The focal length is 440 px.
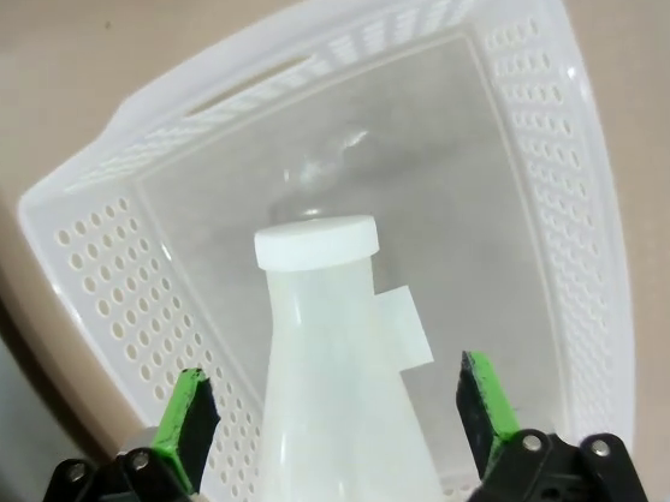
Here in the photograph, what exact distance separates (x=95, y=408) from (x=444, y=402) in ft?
0.825

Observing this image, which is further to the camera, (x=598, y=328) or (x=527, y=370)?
(x=527, y=370)

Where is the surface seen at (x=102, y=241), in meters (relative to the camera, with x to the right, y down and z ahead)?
(-0.110, -0.005, 0.187)

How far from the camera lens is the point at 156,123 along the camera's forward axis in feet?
0.455

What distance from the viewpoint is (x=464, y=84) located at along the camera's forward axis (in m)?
0.189

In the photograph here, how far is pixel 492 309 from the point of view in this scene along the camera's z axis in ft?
0.747

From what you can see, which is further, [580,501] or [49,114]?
[49,114]

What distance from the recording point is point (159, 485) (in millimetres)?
79

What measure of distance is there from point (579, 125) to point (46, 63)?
0.869 ft

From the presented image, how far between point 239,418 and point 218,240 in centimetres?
10.7

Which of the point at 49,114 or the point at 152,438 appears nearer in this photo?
the point at 152,438

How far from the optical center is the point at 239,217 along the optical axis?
0.220 metres

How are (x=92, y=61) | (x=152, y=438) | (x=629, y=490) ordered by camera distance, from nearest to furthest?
(x=629, y=490) → (x=152, y=438) → (x=92, y=61)

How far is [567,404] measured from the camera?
246mm

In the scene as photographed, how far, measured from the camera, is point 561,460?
8.3 cm

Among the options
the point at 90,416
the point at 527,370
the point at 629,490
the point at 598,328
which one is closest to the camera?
the point at 629,490

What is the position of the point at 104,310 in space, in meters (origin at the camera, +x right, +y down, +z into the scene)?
(-0.103, 0.026, 0.175)

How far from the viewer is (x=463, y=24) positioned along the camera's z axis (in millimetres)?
177

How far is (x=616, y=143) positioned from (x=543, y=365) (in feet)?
0.449

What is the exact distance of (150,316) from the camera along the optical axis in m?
0.202

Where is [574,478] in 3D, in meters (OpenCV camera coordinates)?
(0.054, 0.050, 0.078)

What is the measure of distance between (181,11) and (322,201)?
12.2cm

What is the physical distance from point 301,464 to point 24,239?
22.3cm
